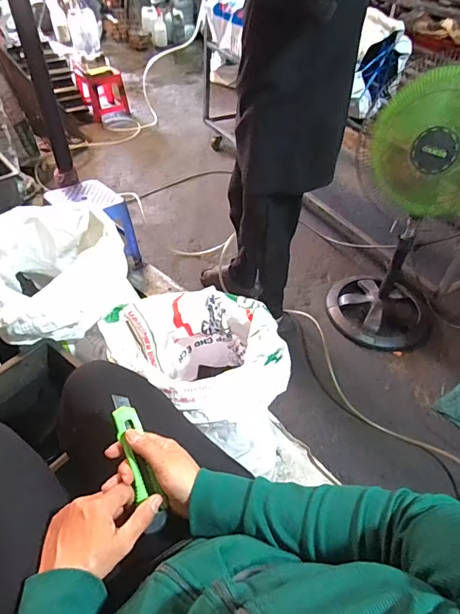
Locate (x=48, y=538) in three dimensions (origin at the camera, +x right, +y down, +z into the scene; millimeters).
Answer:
(-197, 251, 436)

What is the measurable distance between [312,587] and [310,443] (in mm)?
1001

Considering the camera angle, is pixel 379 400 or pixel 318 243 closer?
pixel 379 400

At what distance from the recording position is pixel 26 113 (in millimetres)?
2223

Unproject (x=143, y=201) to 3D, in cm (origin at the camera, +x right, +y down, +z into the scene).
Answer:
(-44.4, -54.0, 216.0)

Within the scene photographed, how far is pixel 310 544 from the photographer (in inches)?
16.14

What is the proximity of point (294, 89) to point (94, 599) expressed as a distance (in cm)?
87.9

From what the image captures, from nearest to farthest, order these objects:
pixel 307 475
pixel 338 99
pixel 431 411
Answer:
pixel 338 99 → pixel 307 475 → pixel 431 411

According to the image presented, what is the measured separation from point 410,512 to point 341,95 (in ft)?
2.801

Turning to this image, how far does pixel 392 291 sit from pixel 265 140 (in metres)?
0.973

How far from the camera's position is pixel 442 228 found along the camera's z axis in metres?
2.063

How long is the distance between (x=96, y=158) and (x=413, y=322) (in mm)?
1942

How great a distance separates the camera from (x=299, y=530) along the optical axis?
16.32 inches

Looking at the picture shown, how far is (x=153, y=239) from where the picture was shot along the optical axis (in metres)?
1.930

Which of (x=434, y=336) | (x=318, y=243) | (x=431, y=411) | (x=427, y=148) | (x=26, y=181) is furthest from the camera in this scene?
(x=26, y=181)

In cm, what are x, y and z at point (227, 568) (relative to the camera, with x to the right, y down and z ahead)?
(-0.2, 25.0, 38.4)

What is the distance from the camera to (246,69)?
0.857m

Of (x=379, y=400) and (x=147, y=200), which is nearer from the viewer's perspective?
(x=379, y=400)

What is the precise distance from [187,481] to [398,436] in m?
1.013

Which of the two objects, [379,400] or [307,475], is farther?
[379,400]

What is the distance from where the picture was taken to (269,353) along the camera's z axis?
88.5cm

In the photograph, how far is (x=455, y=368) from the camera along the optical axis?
1.431 meters

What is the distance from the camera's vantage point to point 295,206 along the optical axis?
1121mm
